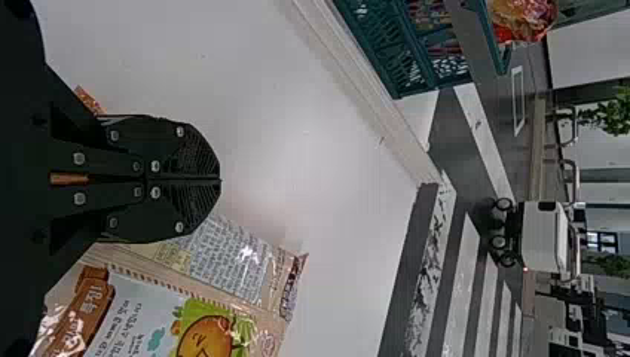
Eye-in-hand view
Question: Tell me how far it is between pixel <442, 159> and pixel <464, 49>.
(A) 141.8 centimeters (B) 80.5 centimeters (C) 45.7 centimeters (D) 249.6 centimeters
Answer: (D) 249.6 centimeters

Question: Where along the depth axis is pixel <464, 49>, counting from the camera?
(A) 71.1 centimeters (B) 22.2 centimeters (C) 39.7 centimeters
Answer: (C) 39.7 centimeters

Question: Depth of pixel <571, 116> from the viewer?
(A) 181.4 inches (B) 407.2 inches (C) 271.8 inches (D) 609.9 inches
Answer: (C) 271.8 inches

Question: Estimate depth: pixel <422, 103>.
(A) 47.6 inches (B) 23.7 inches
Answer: (B) 23.7 inches

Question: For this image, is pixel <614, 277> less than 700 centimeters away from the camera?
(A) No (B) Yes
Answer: (A) No

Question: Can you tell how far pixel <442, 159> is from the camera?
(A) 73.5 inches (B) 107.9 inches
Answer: (B) 107.9 inches

